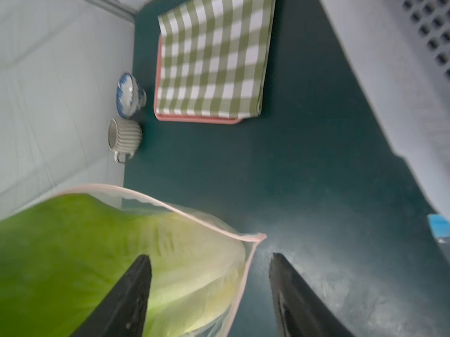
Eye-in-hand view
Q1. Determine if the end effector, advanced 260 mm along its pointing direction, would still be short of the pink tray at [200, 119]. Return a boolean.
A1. True

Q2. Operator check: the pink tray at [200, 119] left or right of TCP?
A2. Left.

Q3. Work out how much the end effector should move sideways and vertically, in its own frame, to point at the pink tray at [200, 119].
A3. 14 mm to the left / 48 mm down.

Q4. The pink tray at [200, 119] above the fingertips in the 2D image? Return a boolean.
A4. True.

